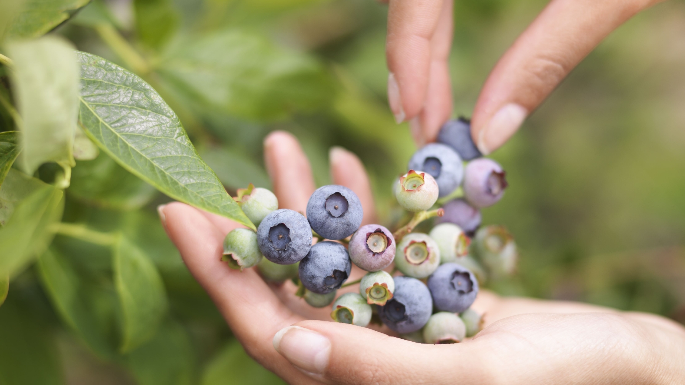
Q: What's the depth of the out-of-focus leaf near (x=244, y=75) in this frame?
A: 23.6 centimetres
Q: hey which is further back, the blueberry near (x=334, y=212) or the surface at (x=397, y=22)
A: the surface at (x=397, y=22)
Q: Does the surface at (x=270, y=0) lie farther from the camera than the blueberry cluster near (x=376, y=248)?
A: yes
Q: Find the depth of the veined leaf near (x=147, y=137).
A: 15.6 centimetres
Q: Distance from the out-of-focus leaf near (x=244, y=75) to the blueberry cluster near (x=376, y=248)?
A: 9.9 centimetres
